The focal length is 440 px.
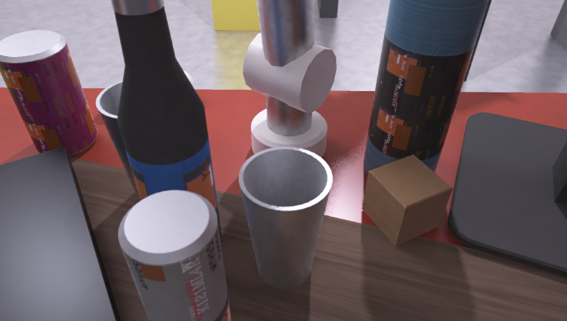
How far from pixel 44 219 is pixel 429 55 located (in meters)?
0.343

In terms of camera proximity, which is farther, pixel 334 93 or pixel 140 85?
pixel 334 93

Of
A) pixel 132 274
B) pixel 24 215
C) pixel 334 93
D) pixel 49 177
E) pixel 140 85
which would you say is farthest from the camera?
pixel 334 93

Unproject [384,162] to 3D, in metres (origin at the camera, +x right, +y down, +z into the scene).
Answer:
(0.100, 0.002, 0.434)

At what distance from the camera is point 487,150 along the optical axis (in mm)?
478

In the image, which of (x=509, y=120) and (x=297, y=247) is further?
(x=509, y=120)

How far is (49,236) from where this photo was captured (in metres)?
0.349

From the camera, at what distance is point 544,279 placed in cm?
36.5

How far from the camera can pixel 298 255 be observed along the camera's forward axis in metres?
0.323

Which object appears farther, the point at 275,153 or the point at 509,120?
the point at 509,120

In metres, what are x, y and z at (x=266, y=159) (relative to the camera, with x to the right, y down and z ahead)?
(-0.013, -0.001, 0.329)

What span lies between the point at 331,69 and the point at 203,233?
9.95 inches

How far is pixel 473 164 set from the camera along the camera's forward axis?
0.460 m

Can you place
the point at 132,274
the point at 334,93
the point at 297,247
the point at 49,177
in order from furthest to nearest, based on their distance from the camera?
the point at 334,93 > the point at 49,177 > the point at 297,247 > the point at 132,274

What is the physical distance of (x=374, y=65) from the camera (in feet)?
6.881

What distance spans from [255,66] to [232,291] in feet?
0.680

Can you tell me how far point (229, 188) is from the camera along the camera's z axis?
44.6cm

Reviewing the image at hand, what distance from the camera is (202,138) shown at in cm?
30.8

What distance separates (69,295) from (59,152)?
0.173 metres

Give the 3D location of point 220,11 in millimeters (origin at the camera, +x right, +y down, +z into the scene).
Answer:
(-336, -791, 2312)

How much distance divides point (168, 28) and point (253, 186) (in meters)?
0.129

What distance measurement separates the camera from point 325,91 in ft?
1.437

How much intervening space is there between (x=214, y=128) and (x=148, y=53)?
26.5cm
